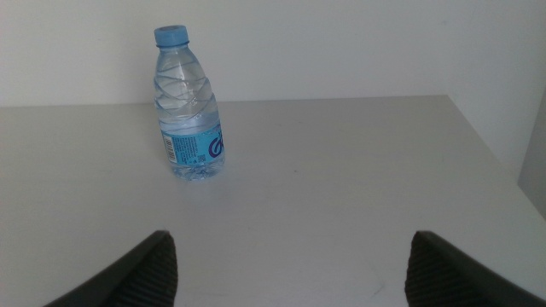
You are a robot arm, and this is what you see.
In a NumPy image array indexed as img[row, col] with row 0 at the top, is the row index of the blue cap seen at (171, 34) larger than that of the bottle seen at (186, 107)?
[1] yes
[2] no

[2]

To hold on to the blue cap seen at (171, 34) for as long as possible while panning, which way should the camera go, right or left?
[1] right
[2] left

[2]

